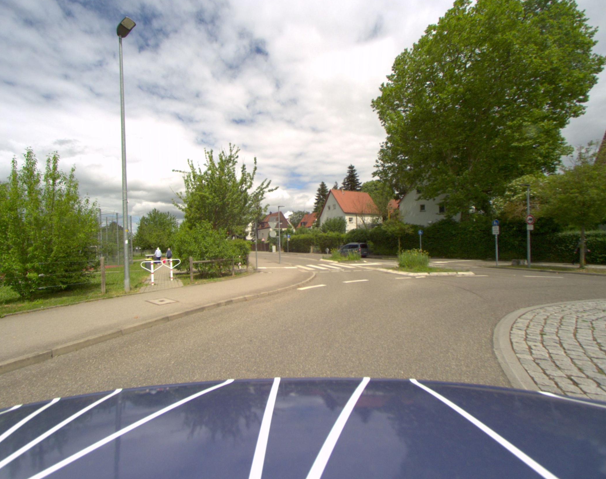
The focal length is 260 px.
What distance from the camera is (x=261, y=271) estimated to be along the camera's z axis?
17.1m

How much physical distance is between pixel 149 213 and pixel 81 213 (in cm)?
7566

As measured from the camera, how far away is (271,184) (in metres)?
14.1

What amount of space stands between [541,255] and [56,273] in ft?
91.1

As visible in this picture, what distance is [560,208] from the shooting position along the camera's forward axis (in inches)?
644

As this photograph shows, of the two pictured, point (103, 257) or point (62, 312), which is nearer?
point (62, 312)

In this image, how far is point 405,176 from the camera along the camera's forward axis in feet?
107

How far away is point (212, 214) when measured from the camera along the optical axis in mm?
13532

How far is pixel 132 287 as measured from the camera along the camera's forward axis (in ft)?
31.2

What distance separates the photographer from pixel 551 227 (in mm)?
20275

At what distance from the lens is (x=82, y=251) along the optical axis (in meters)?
8.20

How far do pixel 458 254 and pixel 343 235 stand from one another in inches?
708

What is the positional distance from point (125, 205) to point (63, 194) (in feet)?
5.11

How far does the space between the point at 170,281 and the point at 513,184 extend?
985 inches

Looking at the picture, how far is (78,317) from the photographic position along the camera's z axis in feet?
17.9

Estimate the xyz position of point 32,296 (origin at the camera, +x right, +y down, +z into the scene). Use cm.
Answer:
(-698, 145, 611)

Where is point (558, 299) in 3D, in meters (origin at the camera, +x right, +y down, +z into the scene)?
(7.15, 1.71, 8.19)

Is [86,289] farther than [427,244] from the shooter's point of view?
No

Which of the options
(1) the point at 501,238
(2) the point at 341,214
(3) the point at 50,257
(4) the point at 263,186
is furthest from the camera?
(2) the point at 341,214

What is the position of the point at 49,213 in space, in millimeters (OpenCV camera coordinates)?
(-7161, -741, 6804)

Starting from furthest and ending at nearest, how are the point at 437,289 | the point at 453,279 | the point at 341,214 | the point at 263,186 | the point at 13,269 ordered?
the point at 341,214, the point at 263,186, the point at 453,279, the point at 437,289, the point at 13,269

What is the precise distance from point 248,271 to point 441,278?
1096cm

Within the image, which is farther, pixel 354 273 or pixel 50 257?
pixel 354 273
